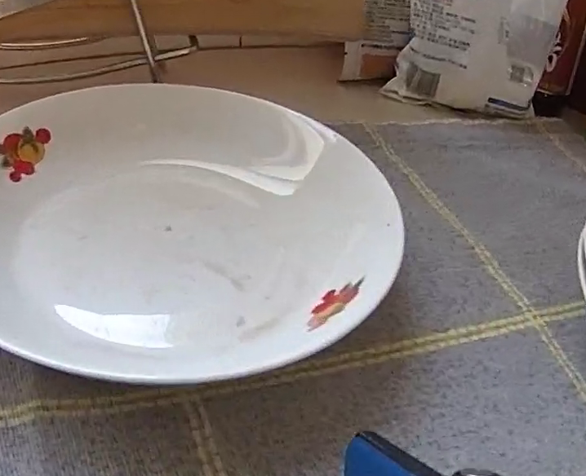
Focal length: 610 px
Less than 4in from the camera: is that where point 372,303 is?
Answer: no
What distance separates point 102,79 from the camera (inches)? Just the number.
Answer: 14.2
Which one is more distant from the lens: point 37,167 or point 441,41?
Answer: point 441,41
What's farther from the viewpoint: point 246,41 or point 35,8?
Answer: point 246,41
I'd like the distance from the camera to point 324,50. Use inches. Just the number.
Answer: 18.0
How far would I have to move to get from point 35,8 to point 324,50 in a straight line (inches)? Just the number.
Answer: 9.5
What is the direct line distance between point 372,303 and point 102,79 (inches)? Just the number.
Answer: 10.0
